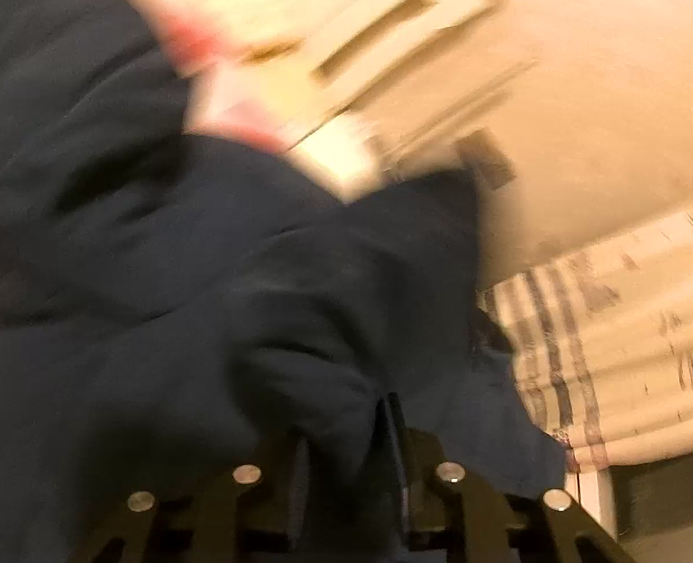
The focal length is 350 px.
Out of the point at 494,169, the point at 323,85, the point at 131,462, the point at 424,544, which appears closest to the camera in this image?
the point at 424,544

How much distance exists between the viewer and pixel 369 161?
2.525 feet

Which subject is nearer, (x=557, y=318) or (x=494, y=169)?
(x=557, y=318)

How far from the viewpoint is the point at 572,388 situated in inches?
24.54

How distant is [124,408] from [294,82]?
2.452ft

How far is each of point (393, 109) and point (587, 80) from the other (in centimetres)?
54.8

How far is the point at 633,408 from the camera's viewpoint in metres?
0.444

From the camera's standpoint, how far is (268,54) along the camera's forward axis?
648 mm

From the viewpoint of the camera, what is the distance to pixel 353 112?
33.76 inches

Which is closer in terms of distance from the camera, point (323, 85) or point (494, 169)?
point (323, 85)

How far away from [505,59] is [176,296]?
94.0 cm

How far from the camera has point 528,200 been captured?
3.064 ft

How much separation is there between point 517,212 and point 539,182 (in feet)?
0.392

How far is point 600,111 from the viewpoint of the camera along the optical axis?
69.2 cm

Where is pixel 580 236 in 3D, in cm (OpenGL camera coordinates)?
(73.5, 16.1, -93.7)

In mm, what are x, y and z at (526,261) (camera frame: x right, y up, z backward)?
(587, 76, -1056)

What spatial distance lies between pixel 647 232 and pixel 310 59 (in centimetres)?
95.4

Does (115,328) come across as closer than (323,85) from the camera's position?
Yes

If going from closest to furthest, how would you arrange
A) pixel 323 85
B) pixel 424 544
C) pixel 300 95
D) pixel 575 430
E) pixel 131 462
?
pixel 424 544
pixel 131 462
pixel 575 430
pixel 300 95
pixel 323 85

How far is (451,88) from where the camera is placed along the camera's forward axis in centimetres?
79.6

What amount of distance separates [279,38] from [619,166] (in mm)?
950

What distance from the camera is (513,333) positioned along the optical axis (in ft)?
2.634

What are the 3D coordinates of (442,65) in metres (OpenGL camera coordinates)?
(0.240, 0.559, -0.763)
